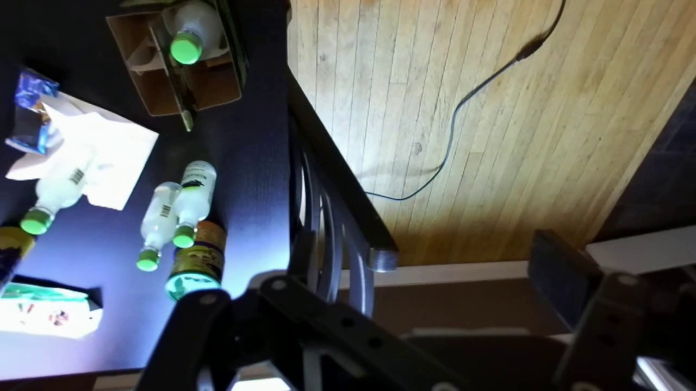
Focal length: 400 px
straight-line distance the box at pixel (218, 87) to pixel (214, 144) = 16.6 centimeters.
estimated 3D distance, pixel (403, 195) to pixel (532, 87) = 67.4 centimeters.
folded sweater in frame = Nope.
